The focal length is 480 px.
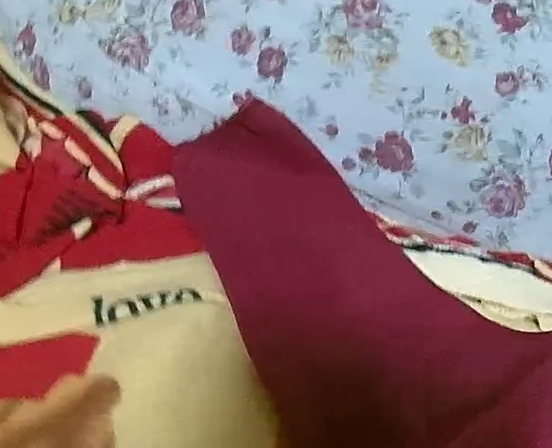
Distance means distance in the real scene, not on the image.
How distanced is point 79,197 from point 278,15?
0.163 metres

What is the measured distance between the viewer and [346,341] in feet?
0.615

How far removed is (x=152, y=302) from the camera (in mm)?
212

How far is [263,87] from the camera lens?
297mm

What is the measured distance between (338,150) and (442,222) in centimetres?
8.1

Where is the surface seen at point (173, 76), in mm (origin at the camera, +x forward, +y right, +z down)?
(304, -70, -99)

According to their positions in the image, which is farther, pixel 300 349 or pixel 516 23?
pixel 516 23

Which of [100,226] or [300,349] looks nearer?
[300,349]

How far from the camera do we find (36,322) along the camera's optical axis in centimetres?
20.5

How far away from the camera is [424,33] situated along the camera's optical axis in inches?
10.95

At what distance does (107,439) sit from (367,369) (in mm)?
101

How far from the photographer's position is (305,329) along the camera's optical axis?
0.646 feet

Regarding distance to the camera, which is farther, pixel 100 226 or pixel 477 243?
pixel 477 243

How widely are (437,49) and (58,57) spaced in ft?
0.851

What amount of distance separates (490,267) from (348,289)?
0.370 feet

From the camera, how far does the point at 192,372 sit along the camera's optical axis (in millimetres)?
184

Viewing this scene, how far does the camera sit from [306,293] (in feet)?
0.704

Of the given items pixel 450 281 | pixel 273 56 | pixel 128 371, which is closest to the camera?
pixel 128 371

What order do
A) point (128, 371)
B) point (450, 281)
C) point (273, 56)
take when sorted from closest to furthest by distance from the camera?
point (128, 371) < point (450, 281) < point (273, 56)

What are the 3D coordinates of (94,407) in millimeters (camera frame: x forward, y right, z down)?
(161, -71, 63)

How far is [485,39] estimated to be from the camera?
27.2cm

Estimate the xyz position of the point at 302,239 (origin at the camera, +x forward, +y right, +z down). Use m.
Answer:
(0.250, 0.014, 0.008)

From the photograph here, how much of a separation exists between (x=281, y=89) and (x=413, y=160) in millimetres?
93
